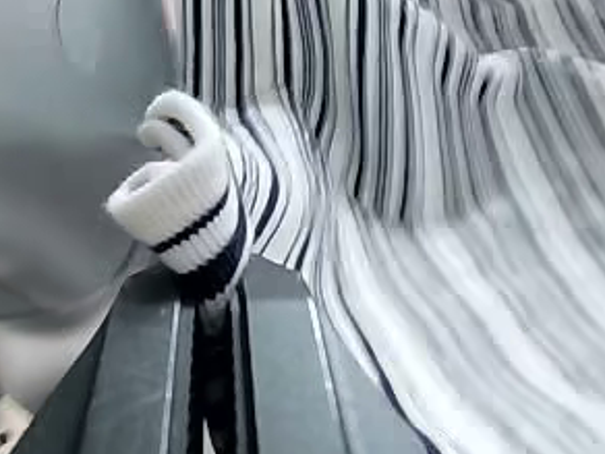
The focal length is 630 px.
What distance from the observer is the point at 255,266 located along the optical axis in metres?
0.080

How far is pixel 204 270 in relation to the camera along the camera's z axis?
0.075m

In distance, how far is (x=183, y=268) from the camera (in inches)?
2.92

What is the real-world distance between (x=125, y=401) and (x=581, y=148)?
22.5 centimetres

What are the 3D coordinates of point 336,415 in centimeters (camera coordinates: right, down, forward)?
(0.3, 1.9, 6.3)

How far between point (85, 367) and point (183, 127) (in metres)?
0.033

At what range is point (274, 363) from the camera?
2.63 inches

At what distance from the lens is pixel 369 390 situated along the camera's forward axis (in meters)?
0.065

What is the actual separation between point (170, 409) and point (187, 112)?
1.51 inches

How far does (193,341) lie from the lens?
0.232 ft

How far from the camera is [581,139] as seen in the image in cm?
24.9

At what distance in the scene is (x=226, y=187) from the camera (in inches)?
3.03

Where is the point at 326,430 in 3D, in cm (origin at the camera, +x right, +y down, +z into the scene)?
(0.2, 2.0, 6.1)

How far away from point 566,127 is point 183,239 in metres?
0.215

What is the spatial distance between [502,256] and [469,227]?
0.056 feet

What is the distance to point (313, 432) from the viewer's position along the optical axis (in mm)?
61

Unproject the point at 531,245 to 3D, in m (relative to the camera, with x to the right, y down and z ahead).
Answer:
(0.072, 0.006, 0.213)

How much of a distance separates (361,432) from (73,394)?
0.030m
